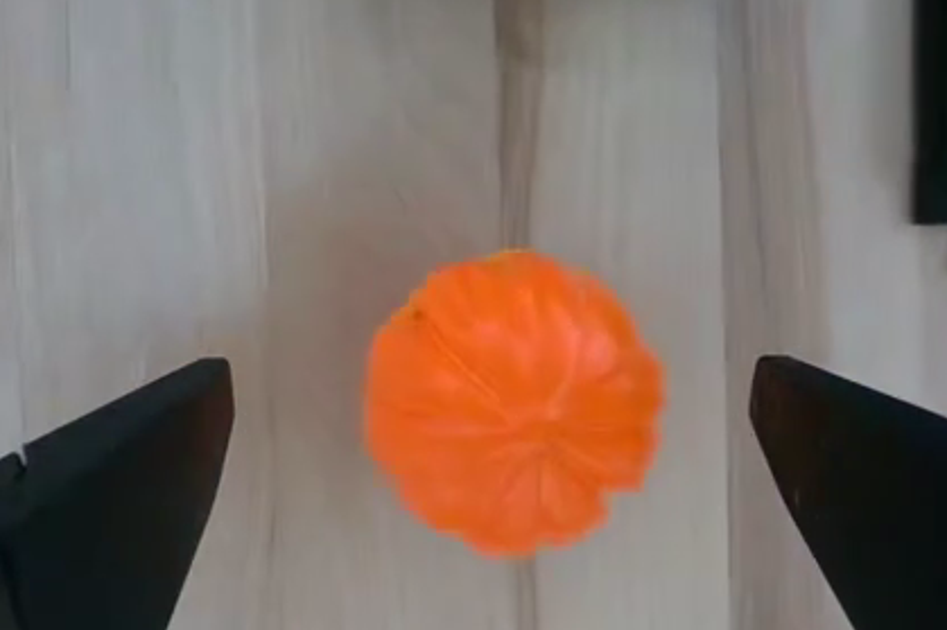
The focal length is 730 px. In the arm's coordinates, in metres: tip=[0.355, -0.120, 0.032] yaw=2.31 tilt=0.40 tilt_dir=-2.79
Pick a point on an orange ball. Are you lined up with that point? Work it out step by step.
Orange ball: at (514, 373)
Where the gripper would land: (498, 395)
Gap right in the picture ≈ 0.003 m
Gap up in the picture ≈ 0.003 m
Picture right, in the arm's axes = (cos(yaw), sin(yaw)) = (cos(2.31), sin(2.31)) = (-0.674, 0.739)
Picture up, in the arm's axes = (-sin(yaw), cos(yaw)) = (-0.739, -0.674)
Move = gap right × picture right + gap up × picture up = 0.003 × (-0.674, 0.739) + 0.003 × (-0.739, -0.674) = (-0.004, 0.000) m
Goal = tip + move = (0.355, -0.120) + (-0.004, 0.000) = (0.351, -0.120) m
Distance to move = √((-0.004)² + 0.000²) = 0.004 m
Lined up (within 0.02 m)? 0.004 < 0.02, so yes
